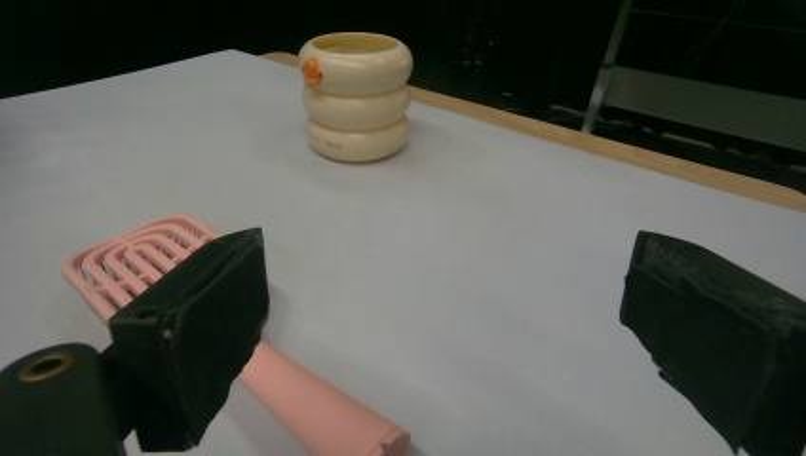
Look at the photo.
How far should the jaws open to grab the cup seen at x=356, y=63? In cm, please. 9.4
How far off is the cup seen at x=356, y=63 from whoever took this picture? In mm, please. 336
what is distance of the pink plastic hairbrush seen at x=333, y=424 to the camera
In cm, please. 16.5
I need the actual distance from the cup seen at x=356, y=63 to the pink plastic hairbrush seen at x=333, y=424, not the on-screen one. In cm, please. 27.3
